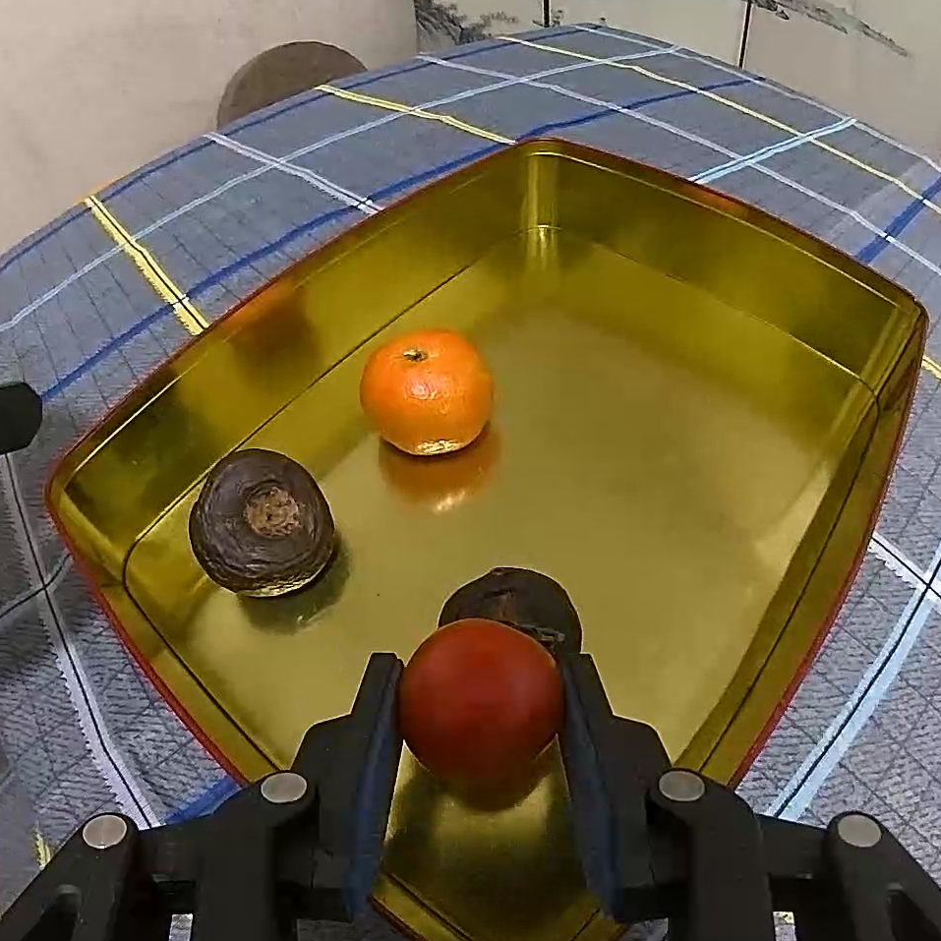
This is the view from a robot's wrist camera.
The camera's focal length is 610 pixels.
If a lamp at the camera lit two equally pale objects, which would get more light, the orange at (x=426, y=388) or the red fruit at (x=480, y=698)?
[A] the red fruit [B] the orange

[A]

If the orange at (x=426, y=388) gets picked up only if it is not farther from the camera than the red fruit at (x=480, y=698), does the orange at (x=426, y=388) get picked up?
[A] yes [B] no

[B]

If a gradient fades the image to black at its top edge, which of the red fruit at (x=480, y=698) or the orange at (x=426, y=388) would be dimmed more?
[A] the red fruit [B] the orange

[B]

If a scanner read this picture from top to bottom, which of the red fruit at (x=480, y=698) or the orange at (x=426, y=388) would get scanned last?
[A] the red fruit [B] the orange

[A]

